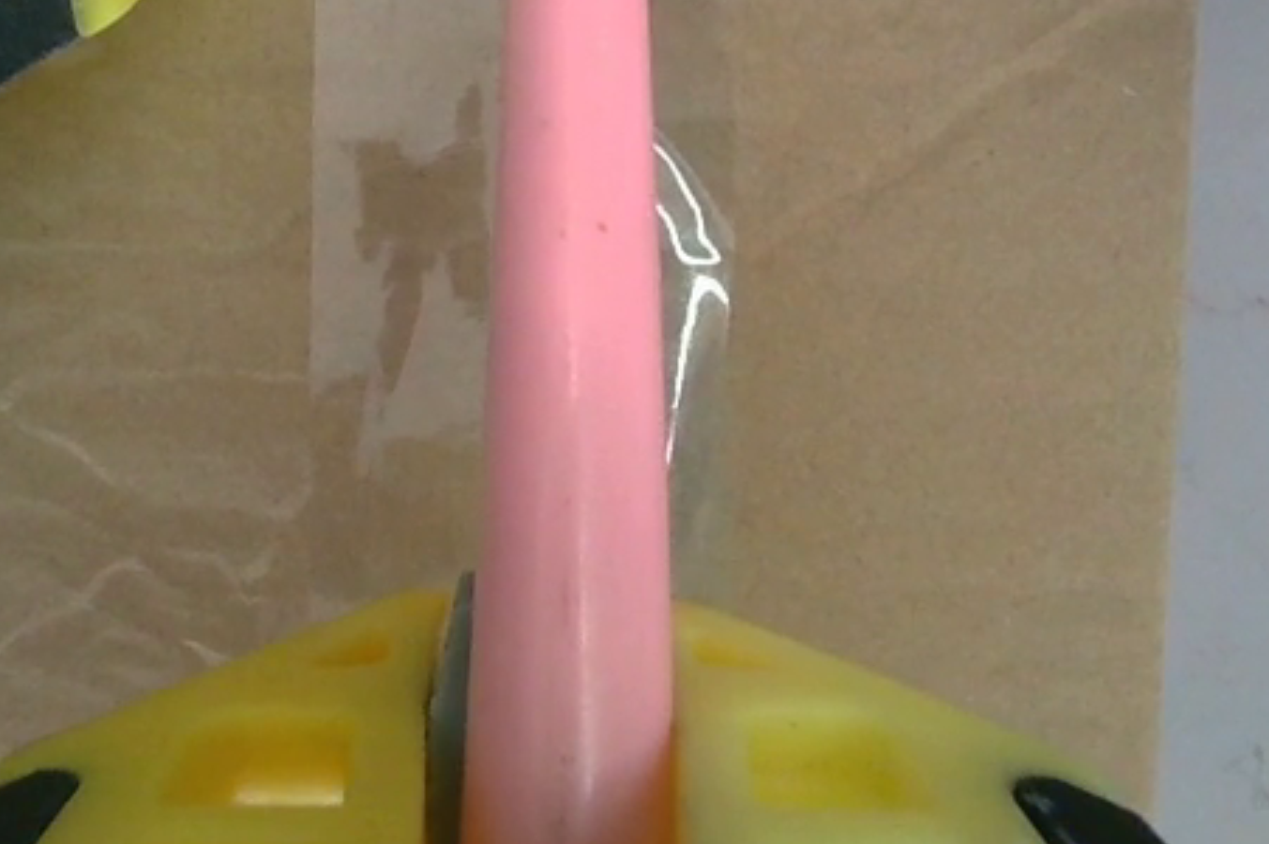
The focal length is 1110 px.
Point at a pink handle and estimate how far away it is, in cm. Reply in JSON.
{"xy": [569, 713], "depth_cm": 5.9}
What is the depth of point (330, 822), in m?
0.060
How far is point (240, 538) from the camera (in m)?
0.116
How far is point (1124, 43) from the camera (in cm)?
11.3
